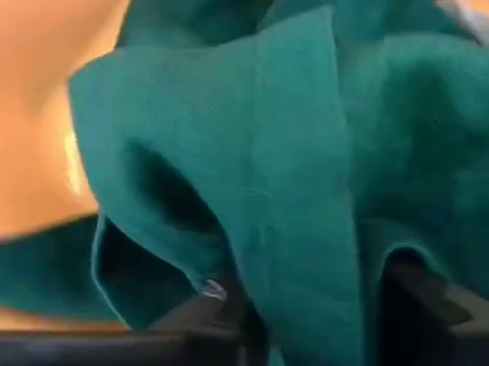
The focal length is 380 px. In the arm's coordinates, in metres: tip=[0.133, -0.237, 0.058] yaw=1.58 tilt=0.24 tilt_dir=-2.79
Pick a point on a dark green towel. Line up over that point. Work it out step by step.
Dark green towel: at (309, 261)
Spot straight below the gripper: (327, 256)
Offset right in the image ≈ -0.004 m
Offset up in the image ≈ 0.009 m
Image right, in the arm's axes = (cos(yaw), sin(yaw)) = (cos(1.58), sin(1.58)) = (-0.009, 1.000)
Image up, in the arm's axes = (-sin(yaw), cos(yaw)) = (-1.000, -0.009)
Move = offset right × image right + offset up × image up = -0.004 × (-0.009, 1.000) + 0.009 × (-1.000, -0.009) = (-0.009, -0.004) m
Goal = tip + move = (0.133, -0.237) + (-0.009, -0.004) = (0.124, -0.241) m
Length of the move = √((-0.009)² + (-0.004)²) = 0.010 m
Lined up before the move (within 0.02 m)? 0.010 < 0.02, so yes
